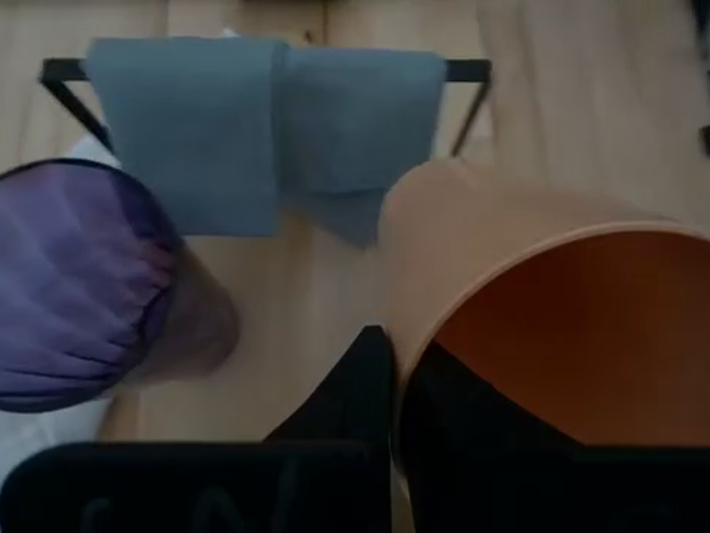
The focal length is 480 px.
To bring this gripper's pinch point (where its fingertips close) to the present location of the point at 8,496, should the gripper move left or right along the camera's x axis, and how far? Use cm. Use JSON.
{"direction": "left", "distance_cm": 3.5}

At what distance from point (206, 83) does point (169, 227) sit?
67 millimetres

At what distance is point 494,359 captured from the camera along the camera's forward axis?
0.15m

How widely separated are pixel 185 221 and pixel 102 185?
62 millimetres

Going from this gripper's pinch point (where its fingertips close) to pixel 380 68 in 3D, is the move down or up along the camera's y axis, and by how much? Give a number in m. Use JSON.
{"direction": "up", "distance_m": 0.106}

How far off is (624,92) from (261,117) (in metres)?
0.36

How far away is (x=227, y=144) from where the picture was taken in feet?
0.71

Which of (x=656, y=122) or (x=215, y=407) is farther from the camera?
(x=656, y=122)

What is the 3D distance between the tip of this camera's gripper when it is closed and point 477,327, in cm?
6.0

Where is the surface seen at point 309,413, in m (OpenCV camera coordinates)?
(-0.006, 0.020, 0.066)

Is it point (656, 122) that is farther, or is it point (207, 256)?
point (656, 122)

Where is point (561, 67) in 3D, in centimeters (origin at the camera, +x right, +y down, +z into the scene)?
(18.5, -17.8, 42.8)

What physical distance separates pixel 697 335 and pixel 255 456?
11.3cm

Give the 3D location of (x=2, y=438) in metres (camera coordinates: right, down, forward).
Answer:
(-0.228, 0.112, 0.305)

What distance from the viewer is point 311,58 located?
20.6 cm

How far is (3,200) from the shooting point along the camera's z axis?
0.17 m

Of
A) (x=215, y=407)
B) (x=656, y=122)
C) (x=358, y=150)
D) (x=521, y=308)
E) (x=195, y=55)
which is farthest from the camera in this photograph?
(x=656, y=122)

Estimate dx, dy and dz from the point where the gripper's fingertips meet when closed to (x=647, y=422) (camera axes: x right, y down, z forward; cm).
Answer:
(6.2, 1.8, 0.7)

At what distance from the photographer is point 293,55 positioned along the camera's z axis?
206 mm

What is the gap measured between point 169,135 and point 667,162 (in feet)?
1.31

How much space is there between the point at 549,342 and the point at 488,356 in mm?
19

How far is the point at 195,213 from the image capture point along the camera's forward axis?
238 millimetres

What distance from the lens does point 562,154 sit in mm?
405

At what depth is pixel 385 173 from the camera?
245 millimetres

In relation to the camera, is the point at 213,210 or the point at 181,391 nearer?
the point at 213,210

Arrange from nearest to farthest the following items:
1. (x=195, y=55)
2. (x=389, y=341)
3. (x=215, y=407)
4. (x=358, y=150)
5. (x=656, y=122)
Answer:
1. (x=389, y=341)
2. (x=195, y=55)
3. (x=358, y=150)
4. (x=215, y=407)
5. (x=656, y=122)

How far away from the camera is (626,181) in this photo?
0.40 meters
